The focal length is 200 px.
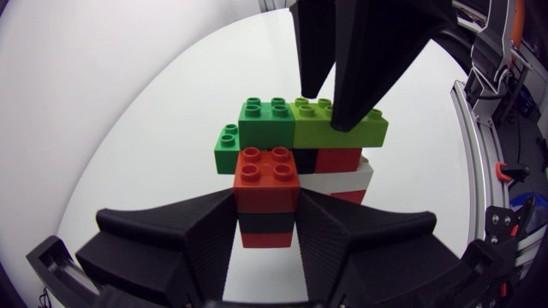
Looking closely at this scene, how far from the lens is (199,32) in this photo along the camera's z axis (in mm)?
739

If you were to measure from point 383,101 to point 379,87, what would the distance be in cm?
28.5

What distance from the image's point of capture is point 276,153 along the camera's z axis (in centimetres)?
10.4

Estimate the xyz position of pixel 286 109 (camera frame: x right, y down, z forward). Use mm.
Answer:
(12, -17, 109)

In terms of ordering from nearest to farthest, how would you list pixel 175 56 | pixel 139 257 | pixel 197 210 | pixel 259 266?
1. pixel 139 257
2. pixel 197 210
3. pixel 259 266
4. pixel 175 56

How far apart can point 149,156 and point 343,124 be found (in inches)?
15.25

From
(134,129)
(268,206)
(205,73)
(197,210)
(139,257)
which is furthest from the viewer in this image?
(205,73)

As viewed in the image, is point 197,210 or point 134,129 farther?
point 134,129

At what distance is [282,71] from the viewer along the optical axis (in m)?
0.415

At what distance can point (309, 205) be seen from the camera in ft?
0.247

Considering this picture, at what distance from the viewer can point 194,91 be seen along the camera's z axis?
0.454m

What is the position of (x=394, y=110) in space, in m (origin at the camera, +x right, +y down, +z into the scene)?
(0.226, -0.050, 0.283)

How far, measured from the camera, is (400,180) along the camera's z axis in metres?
0.214

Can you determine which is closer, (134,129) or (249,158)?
(249,158)

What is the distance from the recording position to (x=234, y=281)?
7.45 inches

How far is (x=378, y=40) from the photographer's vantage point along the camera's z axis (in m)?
0.062

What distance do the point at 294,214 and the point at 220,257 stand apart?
0.045 meters

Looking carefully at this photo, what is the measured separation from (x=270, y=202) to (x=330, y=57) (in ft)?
0.375

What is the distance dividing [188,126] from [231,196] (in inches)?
12.90

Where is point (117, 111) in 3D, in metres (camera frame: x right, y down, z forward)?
(-0.489, -0.092, 0.507)

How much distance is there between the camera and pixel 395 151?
241 mm

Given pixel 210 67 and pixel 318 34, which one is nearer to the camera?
pixel 318 34
